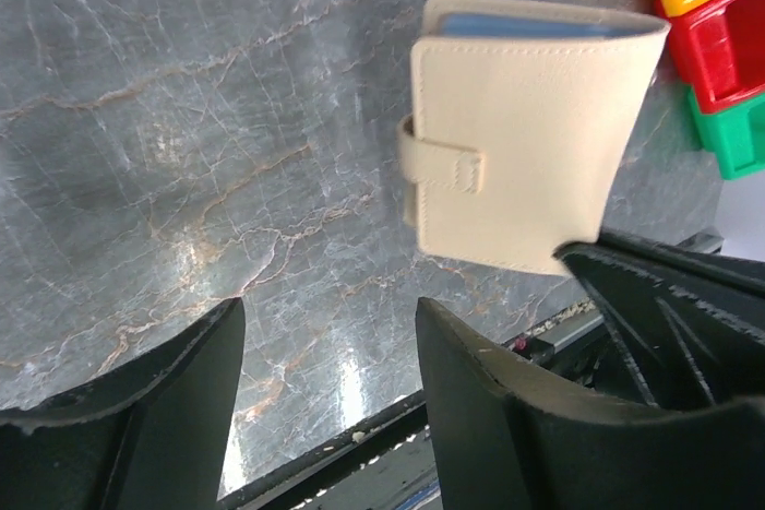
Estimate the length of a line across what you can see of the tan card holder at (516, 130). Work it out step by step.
Physical size ≈ 7.3 cm
Edges: (414, 114), (624, 150)
Size in pixels = √((624 - 414)² + (150 - 114)²) = 213 px
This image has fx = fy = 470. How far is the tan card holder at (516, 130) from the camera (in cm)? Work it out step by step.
Distance = focal length × physical size / size in pixels = 470 × 7.3 / 213 = 16.1 cm
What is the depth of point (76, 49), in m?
0.157
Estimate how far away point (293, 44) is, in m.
0.200
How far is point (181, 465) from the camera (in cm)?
8.9
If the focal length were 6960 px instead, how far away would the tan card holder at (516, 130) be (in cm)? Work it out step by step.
Distance = focal length × physical size / size in pixels = 6960 × 7.3 / 213 = 238.5 cm
